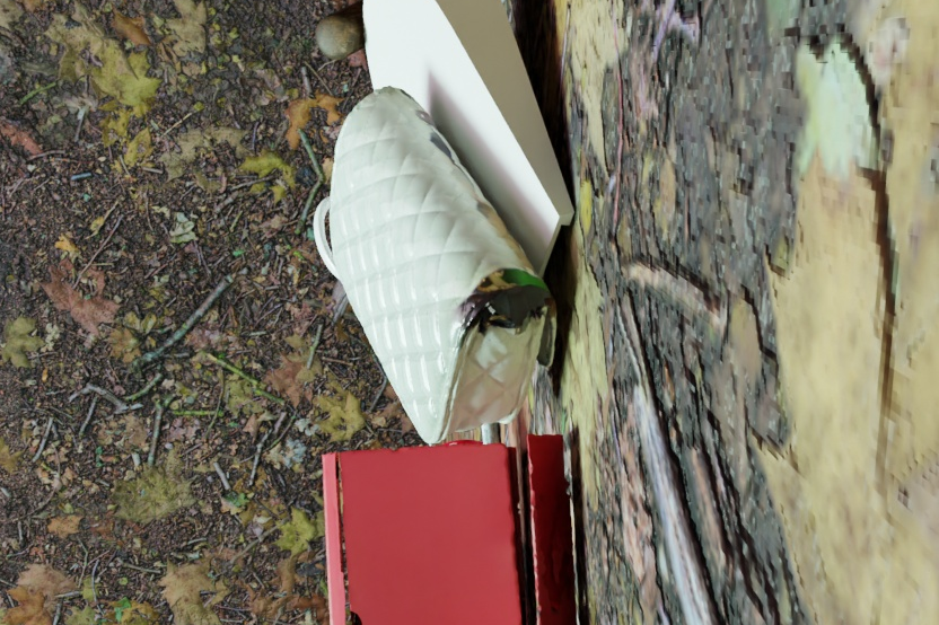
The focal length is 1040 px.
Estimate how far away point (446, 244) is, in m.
0.590
